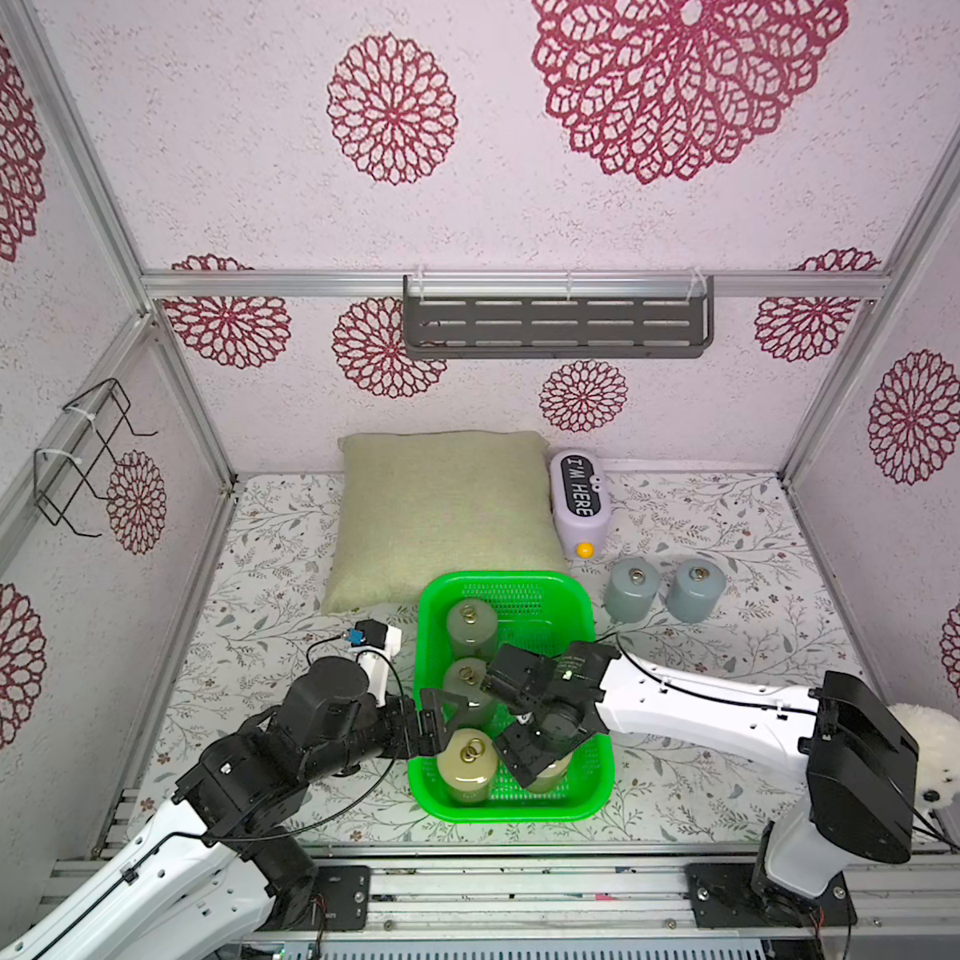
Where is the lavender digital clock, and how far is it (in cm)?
(580, 484), 108.1 cm
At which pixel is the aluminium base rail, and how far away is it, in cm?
(521, 888), 77.1 cm
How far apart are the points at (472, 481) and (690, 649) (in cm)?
46.5
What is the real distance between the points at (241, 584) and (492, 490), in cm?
48.7
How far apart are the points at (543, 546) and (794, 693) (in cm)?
55.4
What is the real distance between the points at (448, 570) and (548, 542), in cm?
17.9
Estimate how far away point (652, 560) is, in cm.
110.7
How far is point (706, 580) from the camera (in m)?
0.966
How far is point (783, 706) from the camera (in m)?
0.472
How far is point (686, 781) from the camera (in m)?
0.854
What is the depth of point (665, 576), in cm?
108.5
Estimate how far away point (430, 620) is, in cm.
91.6
